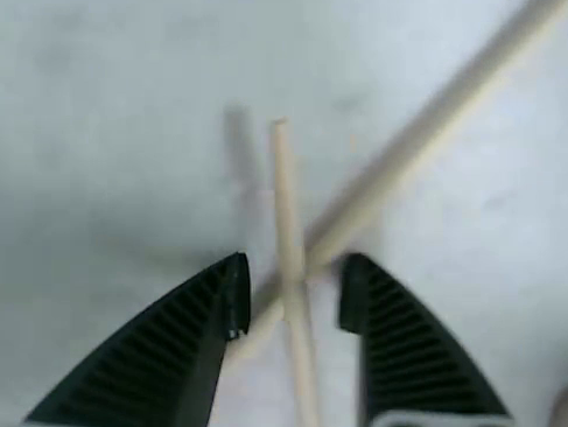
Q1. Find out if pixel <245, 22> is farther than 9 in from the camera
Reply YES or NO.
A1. NO.

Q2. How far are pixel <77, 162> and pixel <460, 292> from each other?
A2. About 3.6 in.

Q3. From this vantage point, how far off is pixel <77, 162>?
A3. About 4.6 in.

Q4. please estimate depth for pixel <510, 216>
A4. About 4.8 in.

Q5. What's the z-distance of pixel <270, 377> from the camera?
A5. About 5.0 in.

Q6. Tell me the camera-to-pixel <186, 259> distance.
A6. About 4.8 in.

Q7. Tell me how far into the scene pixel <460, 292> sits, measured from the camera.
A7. About 4.9 in.

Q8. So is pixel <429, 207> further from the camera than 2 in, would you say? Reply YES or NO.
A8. YES.

